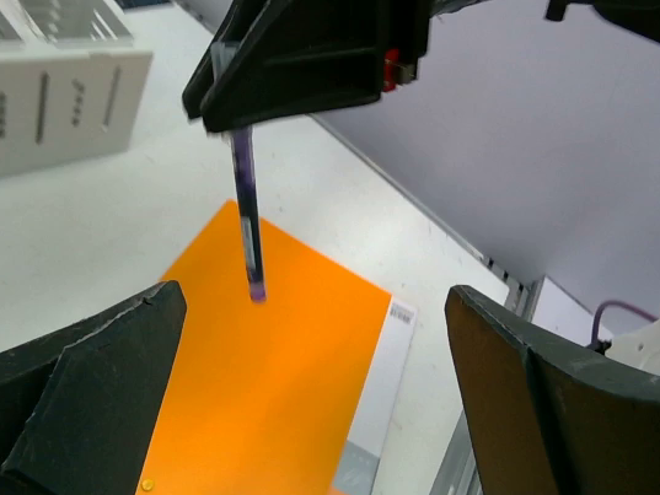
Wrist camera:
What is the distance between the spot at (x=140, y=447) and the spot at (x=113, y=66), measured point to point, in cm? roughly 38.2 centimetres
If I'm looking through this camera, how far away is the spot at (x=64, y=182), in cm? roughly 45.7 centimetres
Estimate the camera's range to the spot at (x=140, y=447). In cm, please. roughly 12.1 centimetres
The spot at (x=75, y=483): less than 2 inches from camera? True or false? false
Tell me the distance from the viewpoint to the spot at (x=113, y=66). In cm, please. roughly 41.1 centimetres
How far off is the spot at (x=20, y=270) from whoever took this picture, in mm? roughly 389 millimetres
